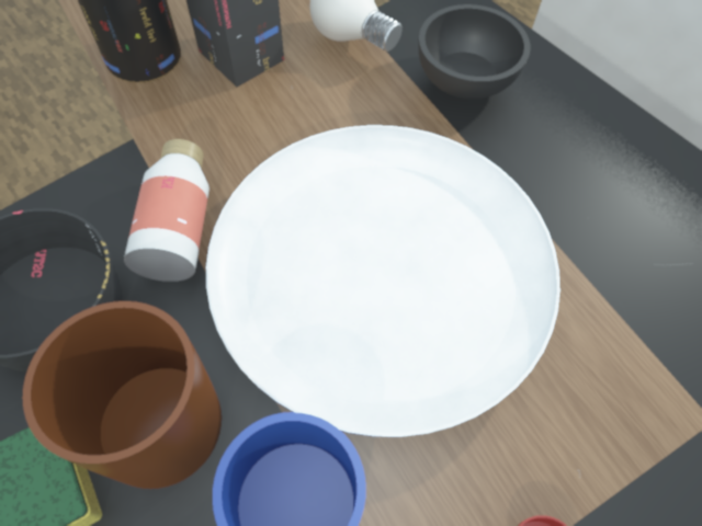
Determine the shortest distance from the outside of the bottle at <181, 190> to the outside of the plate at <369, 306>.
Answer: 0.8 cm
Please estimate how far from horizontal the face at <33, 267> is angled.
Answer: 0 deg
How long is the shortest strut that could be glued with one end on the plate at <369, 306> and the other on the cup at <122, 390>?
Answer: 1.8 cm
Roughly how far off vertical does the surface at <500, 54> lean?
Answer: 37 deg
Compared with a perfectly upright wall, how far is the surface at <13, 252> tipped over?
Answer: 9 deg
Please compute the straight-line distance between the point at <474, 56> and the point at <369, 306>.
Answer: 26.5 cm
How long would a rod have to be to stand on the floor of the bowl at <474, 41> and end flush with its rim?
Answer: 3.4 cm
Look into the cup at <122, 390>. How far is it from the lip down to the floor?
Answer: 8.9 cm
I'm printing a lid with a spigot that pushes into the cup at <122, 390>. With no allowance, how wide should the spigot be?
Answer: 7.4 cm
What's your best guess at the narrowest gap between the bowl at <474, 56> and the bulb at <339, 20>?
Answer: 1.8 cm
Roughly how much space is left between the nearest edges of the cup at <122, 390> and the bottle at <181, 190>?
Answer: 6.1 cm
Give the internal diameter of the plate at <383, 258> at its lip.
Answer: 23.5 cm
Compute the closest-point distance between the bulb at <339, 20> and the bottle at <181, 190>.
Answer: 16.5 cm
